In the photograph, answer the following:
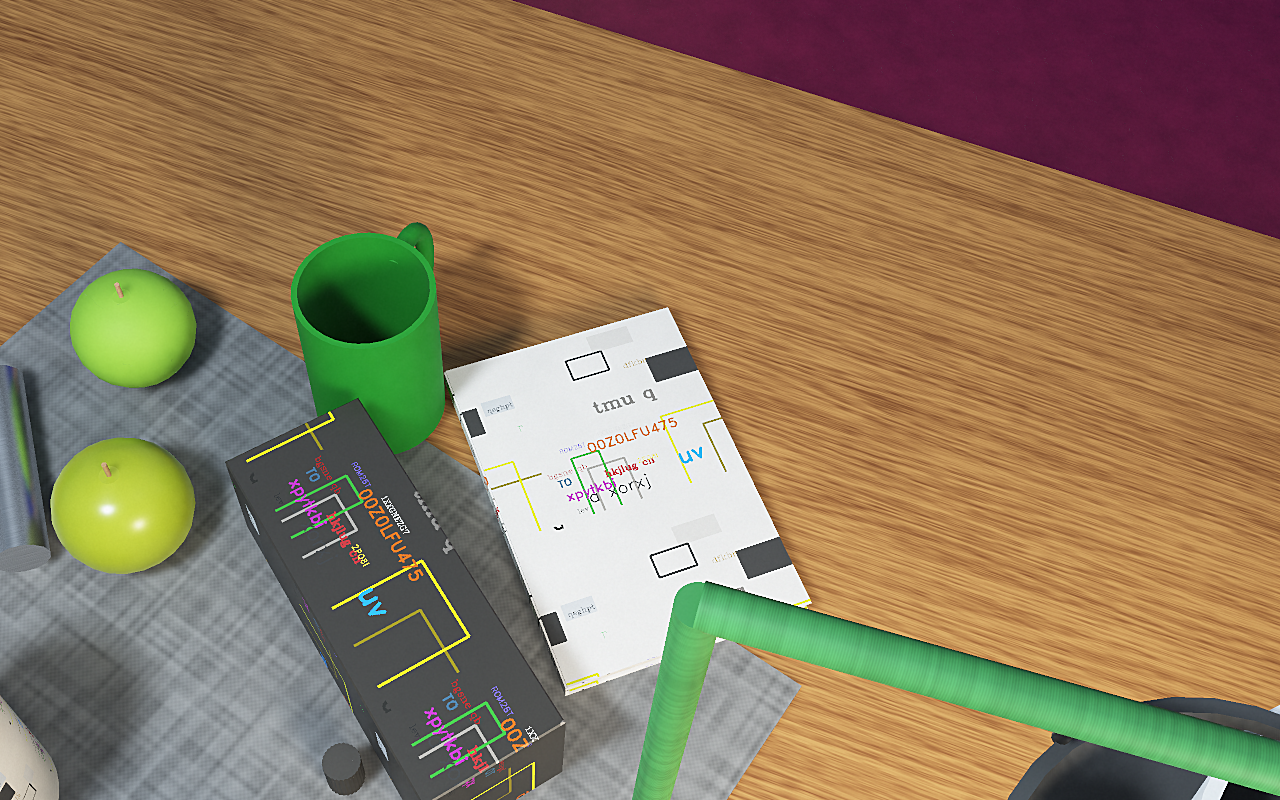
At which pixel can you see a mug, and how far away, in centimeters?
(372, 308), 79.3 centimeters

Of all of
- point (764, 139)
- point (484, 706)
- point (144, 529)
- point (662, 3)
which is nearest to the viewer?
point (484, 706)

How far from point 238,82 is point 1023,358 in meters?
0.512

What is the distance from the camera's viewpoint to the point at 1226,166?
2213mm

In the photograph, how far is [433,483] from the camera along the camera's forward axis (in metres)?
0.788

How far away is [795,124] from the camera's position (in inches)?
37.18

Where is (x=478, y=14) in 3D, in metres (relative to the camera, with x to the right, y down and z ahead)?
(-0.107, -0.255, 0.977)

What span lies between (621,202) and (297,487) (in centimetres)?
29.8

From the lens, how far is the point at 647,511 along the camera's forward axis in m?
0.776

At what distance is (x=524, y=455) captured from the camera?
788mm

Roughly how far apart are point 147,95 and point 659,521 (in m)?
0.432

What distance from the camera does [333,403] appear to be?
2.483 feet

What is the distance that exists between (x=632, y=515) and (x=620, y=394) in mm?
75

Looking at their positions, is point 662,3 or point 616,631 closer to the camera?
point 616,631

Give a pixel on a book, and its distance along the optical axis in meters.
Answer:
[615, 490], 0.781 meters

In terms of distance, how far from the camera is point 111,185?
2.892 feet

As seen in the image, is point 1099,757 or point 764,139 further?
point 764,139

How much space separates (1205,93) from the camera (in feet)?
7.517

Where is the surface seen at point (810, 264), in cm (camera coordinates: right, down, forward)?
(10.2, -8.1, 88.6)
